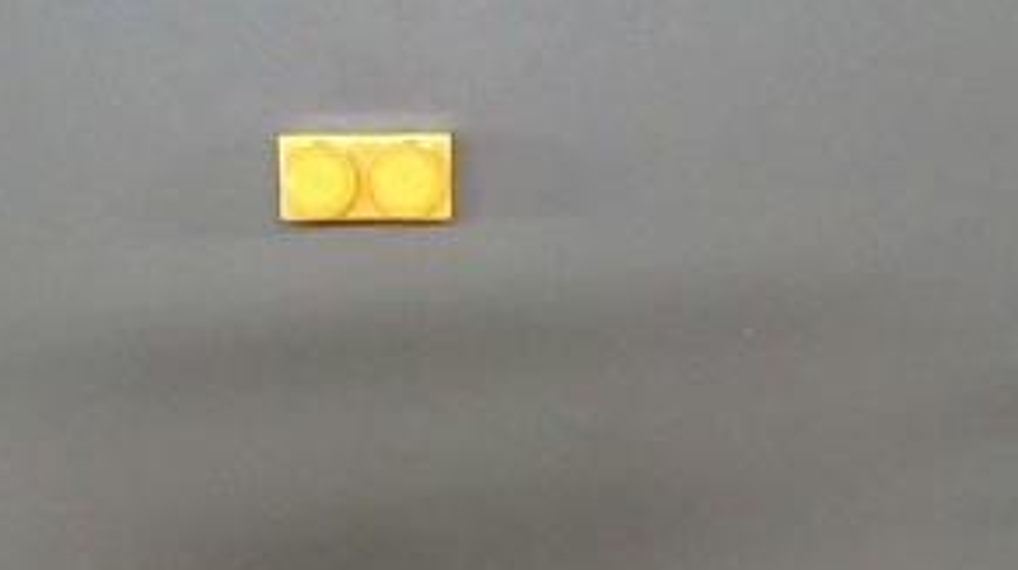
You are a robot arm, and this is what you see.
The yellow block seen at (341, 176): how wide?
Looks like 32 millimetres.
